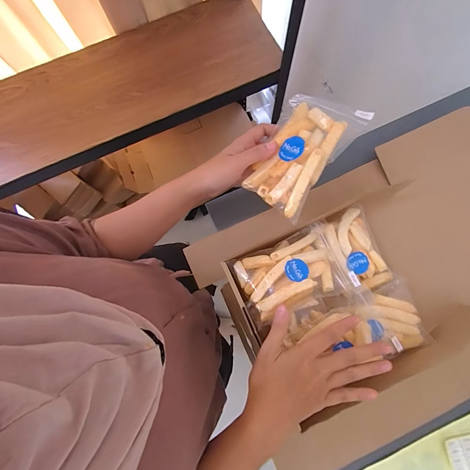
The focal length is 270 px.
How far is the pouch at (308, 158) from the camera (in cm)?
29.7
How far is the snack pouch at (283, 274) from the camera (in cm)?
34.7
